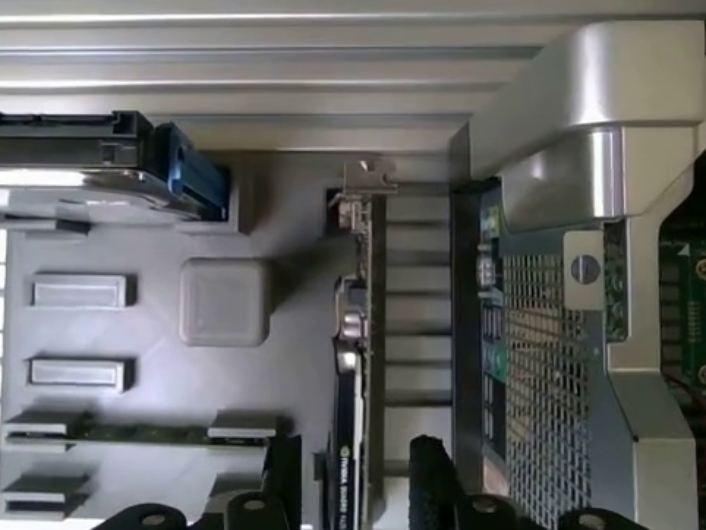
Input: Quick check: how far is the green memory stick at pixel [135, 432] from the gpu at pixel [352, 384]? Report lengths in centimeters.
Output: ~13.4 centimeters
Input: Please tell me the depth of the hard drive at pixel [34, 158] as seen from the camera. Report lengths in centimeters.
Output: ~17.5 centimeters
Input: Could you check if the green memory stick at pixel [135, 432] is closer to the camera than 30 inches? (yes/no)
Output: yes
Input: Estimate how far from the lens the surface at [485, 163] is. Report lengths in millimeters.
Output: ~261 millimeters
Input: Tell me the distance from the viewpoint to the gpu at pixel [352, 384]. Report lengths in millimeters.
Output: ~256 millimeters
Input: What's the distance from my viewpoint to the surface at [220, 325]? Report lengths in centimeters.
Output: ~18.7 centimeters
